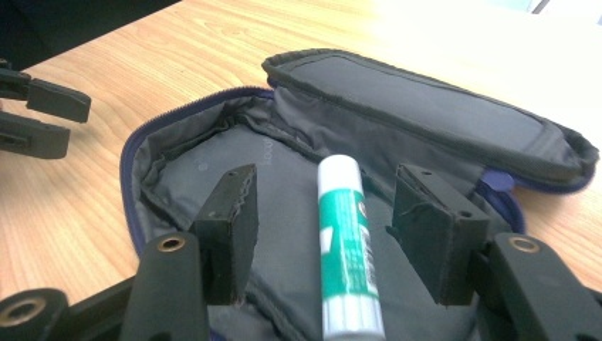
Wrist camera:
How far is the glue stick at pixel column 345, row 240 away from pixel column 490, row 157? Straight line: 8.3 cm.
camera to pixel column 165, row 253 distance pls Looks like 6.4 cm.
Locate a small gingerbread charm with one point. I can't answer that: there isn't a small gingerbread charm in the photo.
